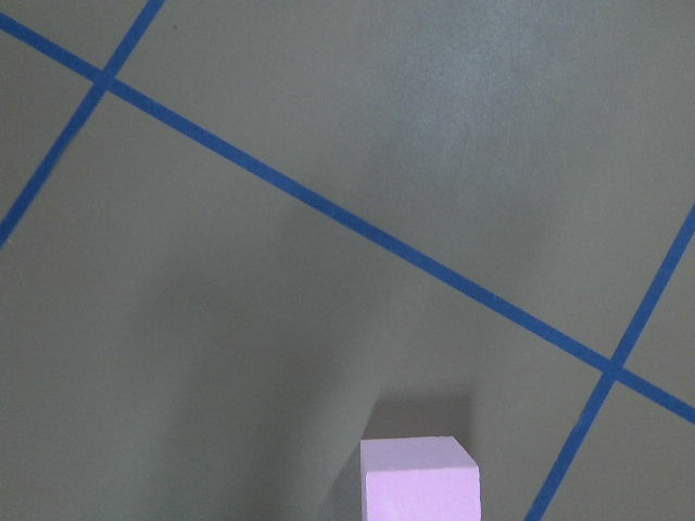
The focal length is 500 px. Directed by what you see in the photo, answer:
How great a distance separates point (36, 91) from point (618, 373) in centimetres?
44.1

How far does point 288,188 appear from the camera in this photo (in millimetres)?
340

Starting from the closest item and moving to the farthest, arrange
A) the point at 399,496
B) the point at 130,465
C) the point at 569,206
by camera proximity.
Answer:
the point at 399,496, the point at 130,465, the point at 569,206

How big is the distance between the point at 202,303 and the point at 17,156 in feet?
0.519

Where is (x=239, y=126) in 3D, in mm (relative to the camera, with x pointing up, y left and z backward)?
(90, 74, -341)

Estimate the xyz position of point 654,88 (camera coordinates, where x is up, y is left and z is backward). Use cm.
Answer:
(12.1, -21.7, -35.4)

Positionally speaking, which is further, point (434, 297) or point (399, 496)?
point (434, 297)

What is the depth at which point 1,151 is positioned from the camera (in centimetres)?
33.4

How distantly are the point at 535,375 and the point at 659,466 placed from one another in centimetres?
10.6

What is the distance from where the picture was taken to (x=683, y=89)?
1.164 feet

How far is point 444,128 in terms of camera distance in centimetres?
34.7

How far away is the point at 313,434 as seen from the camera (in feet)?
1.093

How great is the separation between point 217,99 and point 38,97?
0.120 m

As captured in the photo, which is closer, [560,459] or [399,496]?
[399,496]

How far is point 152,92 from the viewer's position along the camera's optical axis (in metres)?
0.340

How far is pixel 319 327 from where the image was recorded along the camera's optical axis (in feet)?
1.104

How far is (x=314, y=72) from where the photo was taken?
34.5 centimetres

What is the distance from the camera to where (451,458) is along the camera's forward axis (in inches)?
11.61

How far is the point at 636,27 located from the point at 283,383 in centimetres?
35.2

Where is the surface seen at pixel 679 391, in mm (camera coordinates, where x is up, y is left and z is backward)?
(-92, -229, -345)

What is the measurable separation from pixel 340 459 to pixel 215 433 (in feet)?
0.277

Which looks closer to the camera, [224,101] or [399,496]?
[399,496]

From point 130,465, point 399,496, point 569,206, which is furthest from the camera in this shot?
point 569,206
